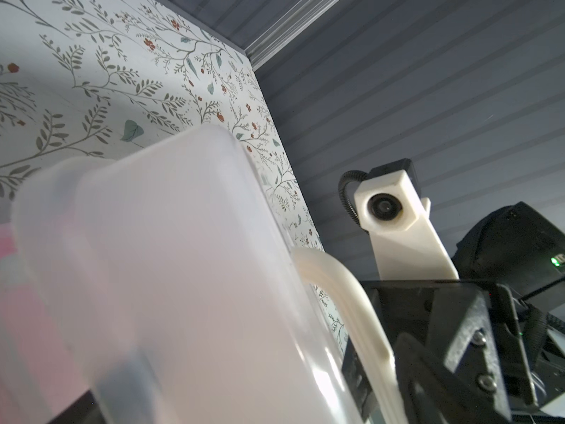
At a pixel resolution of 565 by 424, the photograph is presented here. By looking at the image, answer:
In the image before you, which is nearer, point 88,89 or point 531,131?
point 88,89

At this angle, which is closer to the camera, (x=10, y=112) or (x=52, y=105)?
(x=10, y=112)

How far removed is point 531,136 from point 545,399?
0.45 m

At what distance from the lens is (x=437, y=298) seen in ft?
0.46

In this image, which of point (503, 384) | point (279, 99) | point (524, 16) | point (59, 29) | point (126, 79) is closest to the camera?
point (503, 384)

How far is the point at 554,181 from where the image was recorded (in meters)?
0.45

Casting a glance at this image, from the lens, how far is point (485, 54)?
1.502 feet

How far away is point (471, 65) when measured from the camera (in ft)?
1.54

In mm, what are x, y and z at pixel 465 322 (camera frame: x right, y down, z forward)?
(93, 52, 122)

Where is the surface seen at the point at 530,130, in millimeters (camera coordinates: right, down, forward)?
(464, -142, 454)

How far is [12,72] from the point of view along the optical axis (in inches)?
7.07

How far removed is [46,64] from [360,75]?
0.55 m

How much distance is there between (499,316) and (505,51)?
53.2 cm

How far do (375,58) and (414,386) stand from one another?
1.996 ft

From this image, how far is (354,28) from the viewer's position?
53.9 centimetres

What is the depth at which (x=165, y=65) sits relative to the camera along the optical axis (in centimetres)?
32.6

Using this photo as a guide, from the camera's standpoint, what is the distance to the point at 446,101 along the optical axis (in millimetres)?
496

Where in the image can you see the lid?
(177, 257)
